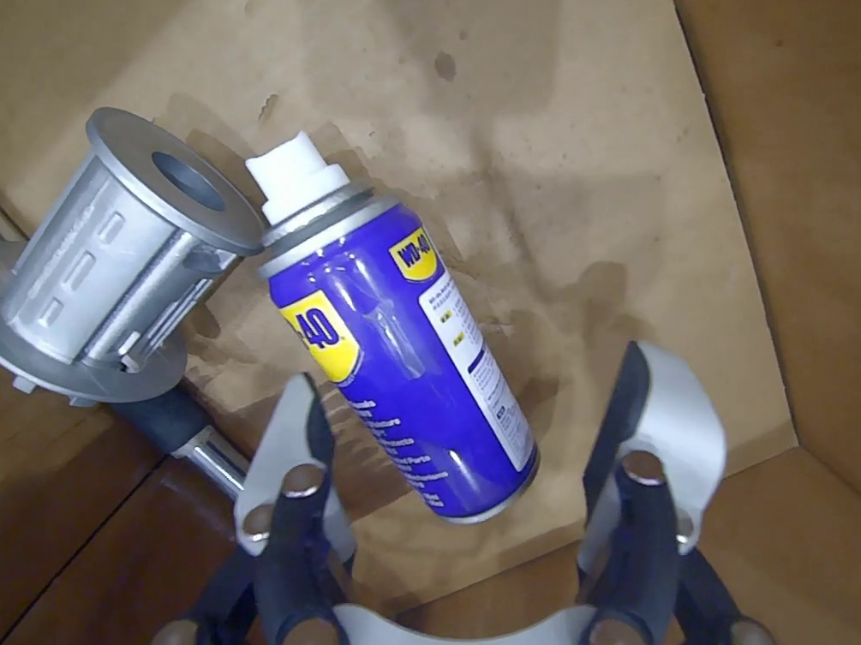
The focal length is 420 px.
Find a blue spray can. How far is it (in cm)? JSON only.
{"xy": [356, 275], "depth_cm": 9.9}
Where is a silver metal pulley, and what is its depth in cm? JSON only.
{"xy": [82, 307], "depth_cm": 9.7}
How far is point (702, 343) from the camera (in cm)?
15.6
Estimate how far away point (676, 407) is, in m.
0.087
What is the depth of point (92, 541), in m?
0.121
